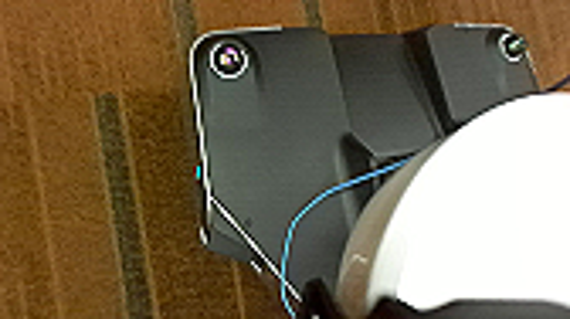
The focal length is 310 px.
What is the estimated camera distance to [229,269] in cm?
70.1

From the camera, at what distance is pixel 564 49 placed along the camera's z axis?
104.9 centimetres

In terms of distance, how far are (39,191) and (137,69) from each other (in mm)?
321

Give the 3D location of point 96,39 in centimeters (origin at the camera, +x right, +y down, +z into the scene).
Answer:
(-40.8, -26.2, 66.7)

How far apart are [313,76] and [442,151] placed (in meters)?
0.378

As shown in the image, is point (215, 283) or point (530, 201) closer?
point (530, 201)

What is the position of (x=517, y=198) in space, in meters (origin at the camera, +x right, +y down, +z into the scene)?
(0.106, 0.018, 0.141)

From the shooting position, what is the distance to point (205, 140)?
16.65 inches

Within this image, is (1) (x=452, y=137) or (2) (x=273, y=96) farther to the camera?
(2) (x=273, y=96)

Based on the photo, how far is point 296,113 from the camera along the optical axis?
1.502ft

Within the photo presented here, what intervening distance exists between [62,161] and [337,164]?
22.32 inches

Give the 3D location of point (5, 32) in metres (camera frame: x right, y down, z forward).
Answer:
(-0.571, -0.260, 0.627)

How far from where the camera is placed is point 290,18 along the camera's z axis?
2.576 feet

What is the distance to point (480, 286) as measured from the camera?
13.8cm

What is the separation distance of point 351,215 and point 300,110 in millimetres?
170

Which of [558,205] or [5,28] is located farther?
[5,28]

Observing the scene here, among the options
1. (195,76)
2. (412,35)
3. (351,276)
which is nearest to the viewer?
(351,276)

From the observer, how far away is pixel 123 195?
0.658m

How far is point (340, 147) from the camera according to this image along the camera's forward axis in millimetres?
461

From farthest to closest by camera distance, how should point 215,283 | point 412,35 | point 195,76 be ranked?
point 215,283 > point 412,35 > point 195,76

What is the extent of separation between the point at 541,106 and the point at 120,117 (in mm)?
713

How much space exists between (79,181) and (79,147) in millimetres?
71

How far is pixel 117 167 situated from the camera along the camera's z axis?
2.160 feet
